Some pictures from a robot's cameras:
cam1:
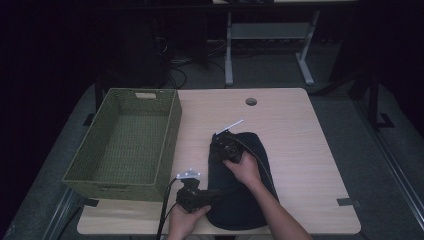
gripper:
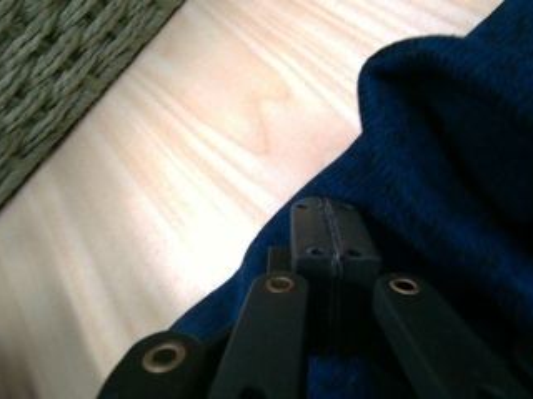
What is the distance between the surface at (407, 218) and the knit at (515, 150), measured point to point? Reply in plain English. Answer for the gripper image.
The straight-line distance between the surface at (407, 218) and the knit at (515, 150) is 0.028 meters.
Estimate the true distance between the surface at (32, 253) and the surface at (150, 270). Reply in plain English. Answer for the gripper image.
The straight-line distance between the surface at (32, 253) and the surface at (150, 270) is 0.074 meters.
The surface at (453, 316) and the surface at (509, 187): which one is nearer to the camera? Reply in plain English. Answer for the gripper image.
Looking at the surface at (453, 316) and the surface at (509, 187), what sits nearer the lens is the surface at (453, 316).
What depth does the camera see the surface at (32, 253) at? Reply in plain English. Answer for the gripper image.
The range from the camera to the surface at (32, 253) is 0.177 meters.
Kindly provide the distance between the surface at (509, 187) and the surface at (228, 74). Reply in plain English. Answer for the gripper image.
The Euclidean distance from the surface at (509, 187) to the surface at (228, 74) measures 0.114 meters.
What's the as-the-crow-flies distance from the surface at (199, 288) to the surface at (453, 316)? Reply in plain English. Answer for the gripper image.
Taking depth into account, the surface at (199, 288) and the surface at (453, 316) are 0.093 meters apart.
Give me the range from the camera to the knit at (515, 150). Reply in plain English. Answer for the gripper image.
Seen from the camera, the knit at (515, 150) lies at a depth of 0.079 meters.
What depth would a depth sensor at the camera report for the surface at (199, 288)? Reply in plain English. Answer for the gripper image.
Looking through the camera, the surface at (199, 288) is about 0.132 meters away.
